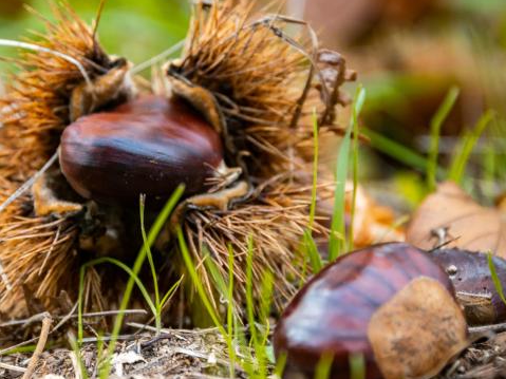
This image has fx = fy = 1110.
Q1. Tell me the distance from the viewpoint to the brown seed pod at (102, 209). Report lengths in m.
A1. 0.219 meters

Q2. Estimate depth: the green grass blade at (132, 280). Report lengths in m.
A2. 0.190 meters

